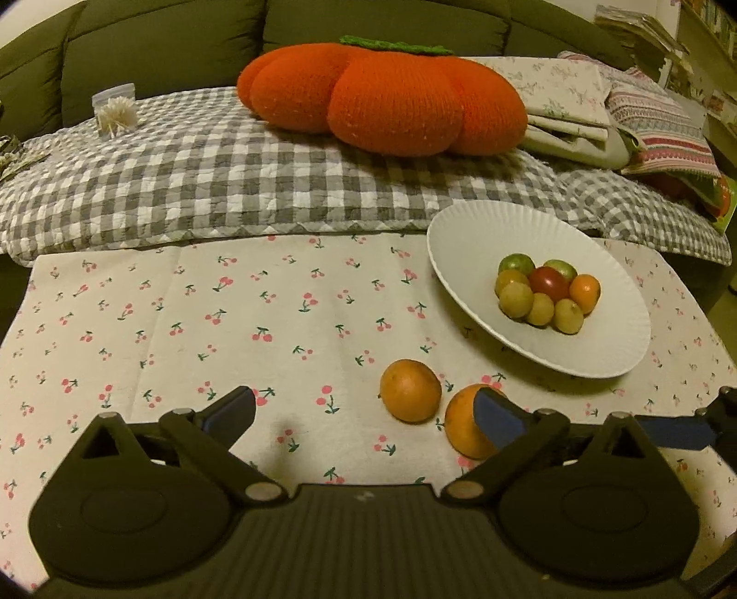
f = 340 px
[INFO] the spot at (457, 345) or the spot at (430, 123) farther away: the spot at (430, 123)
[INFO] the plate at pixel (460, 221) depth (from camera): 11.7in
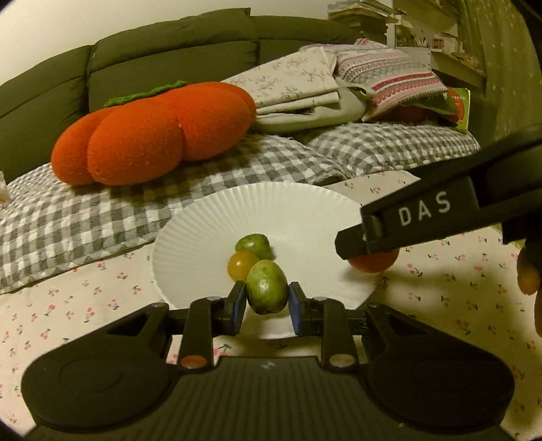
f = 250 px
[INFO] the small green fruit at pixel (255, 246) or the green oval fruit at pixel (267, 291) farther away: the small green fruit
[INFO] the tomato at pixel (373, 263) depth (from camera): 5.7in
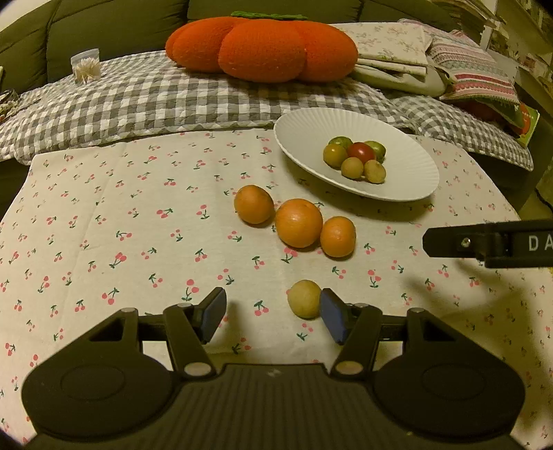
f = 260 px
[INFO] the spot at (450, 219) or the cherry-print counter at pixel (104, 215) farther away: the spot at (450, 219)
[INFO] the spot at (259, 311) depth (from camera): 7.1in
